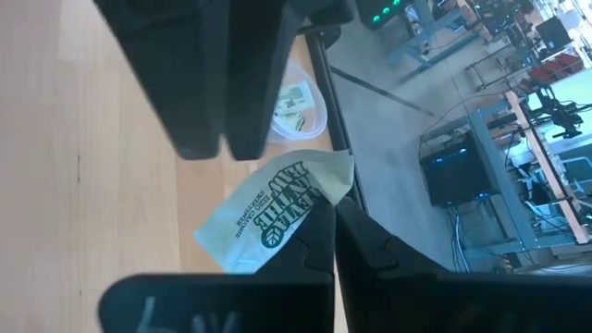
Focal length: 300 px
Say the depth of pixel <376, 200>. ~199.7 centimeters.
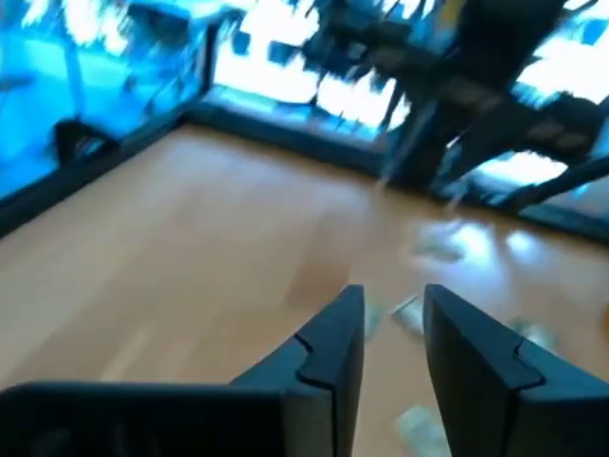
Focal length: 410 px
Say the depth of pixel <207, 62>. ~214.0 centimeters.
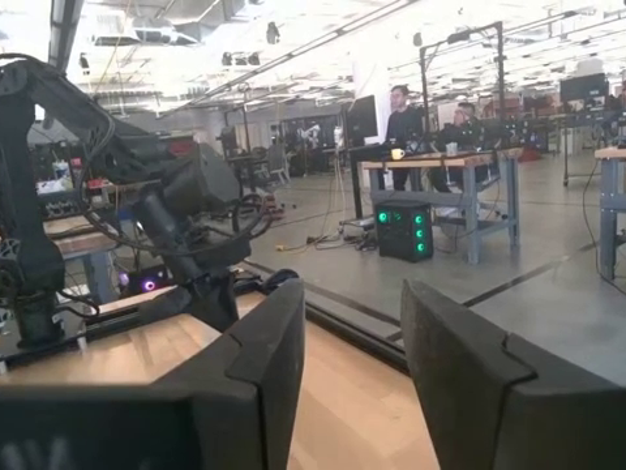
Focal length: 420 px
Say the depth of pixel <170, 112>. ~479.0 centimeters.
